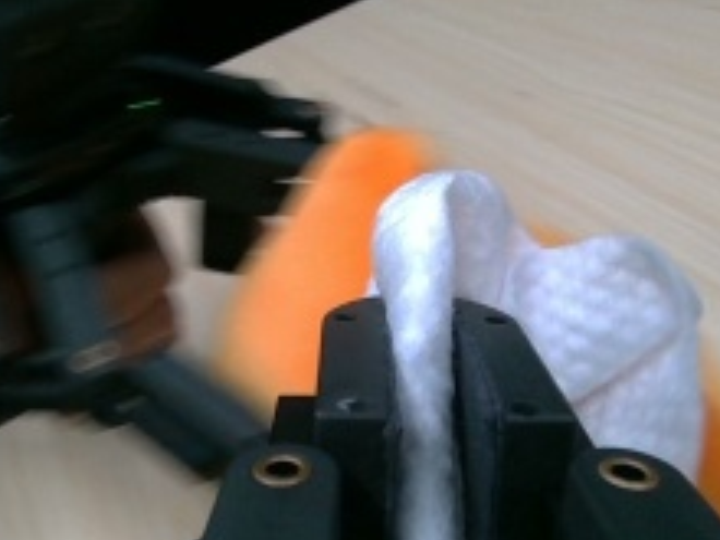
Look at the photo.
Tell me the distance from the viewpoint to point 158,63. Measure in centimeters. The camera is 19.8 cm from point 158,63.
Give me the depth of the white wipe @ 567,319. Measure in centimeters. It's 12.1 cm away.
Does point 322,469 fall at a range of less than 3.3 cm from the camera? Nope.
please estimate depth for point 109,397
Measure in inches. It's roughly 5.4 in from the lens.
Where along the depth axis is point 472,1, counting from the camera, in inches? About 21.3 in from the camera.
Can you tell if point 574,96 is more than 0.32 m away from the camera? Yep.
